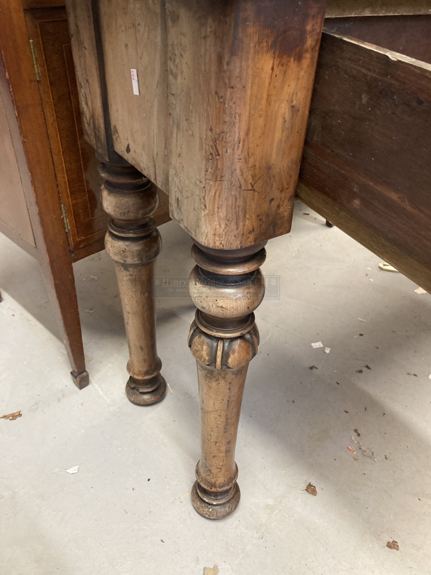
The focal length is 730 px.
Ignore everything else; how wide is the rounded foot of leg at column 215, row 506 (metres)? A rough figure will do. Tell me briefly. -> Something like 0.08 meters.
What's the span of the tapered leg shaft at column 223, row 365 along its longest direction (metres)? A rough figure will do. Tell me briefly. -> Maybe 0.39 meters.
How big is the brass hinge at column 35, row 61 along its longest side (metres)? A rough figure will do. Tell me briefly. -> It measures roughly 0.07 meters.
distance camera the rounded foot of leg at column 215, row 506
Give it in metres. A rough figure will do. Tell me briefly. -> Depth: 1.29 meters.
